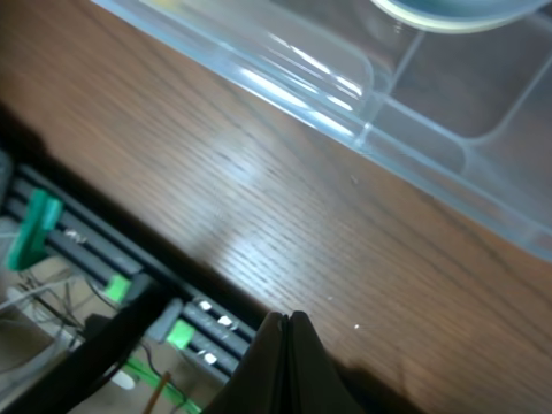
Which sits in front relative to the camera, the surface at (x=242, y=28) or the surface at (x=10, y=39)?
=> the surface at (x=242, y=28)
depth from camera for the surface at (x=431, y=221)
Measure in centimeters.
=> around 24.3 cm
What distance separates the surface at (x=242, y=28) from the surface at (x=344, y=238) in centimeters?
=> around 15.6 cm
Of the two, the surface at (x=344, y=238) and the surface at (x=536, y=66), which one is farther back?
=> the surface at (x=344, y=238)
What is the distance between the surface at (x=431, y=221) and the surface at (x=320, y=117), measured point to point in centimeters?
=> around 10.0 cm
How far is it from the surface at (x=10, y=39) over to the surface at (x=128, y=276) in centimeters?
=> around 20.3 cm
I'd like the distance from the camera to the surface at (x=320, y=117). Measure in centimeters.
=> around 24.3 cm
